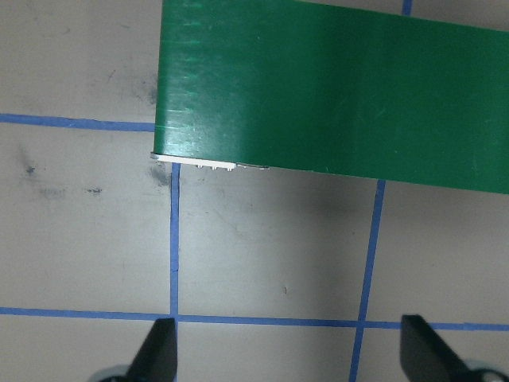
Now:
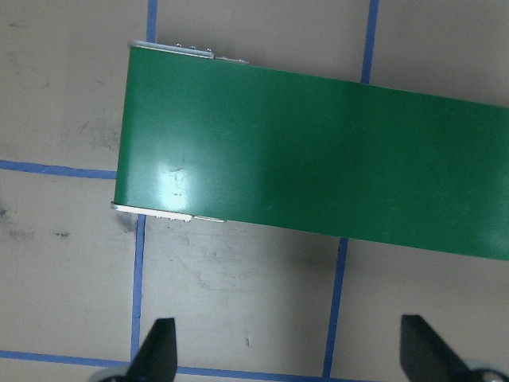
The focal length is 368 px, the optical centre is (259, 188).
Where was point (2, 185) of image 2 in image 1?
[28, 141]
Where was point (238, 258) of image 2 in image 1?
[275, 207]
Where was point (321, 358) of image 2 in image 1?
[357, 302]
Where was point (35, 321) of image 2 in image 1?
[72, 278]
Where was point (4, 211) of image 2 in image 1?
[32, 168]
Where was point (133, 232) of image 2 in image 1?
[167, 186]
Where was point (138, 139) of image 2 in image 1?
[177, 84]
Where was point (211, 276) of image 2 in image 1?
[248, 227]
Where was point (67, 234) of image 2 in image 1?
[100, 190]
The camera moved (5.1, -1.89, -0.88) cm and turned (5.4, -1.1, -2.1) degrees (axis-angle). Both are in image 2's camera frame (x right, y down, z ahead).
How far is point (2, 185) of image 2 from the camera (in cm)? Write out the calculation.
In image 1: (28, 141)
Lens distortion: small
Without the rotation = (28, 141) rotated by (-5.4, 1.1, 2.1) degrees = (41, 168)
Disparity in x = 41 - 2 = 39 px
Pixels from centre = 41 - 259 = -218 px
Depth = (focal length * move right - pixels from centre * move ahead) / disparity = (368 * 5.1 - (-218) * (-0.88)) / 39 = (1876.8 - 191.84) / 39 = 1684.96 / 39 = 43.2 cm
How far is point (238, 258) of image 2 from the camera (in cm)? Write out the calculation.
In image 1: (275, 207)
Lens distortion: small
Without the rotation = (275, 207) rotated by (-5.4, 1.1, 2.1) degrees = (281, 243)
Disparity in x = 281 - 238 = 43 px
Pixels from centre = 281 - 259 = 22 px
Depth = (focal length * move right - pixels from centre * move ahead) / disparity = (368 * 5.1 - 22 * (-0.88)) / 43 = (1876.8 - (-19.36)) / 43 = 1896.16 / 43 = 44.1 cm
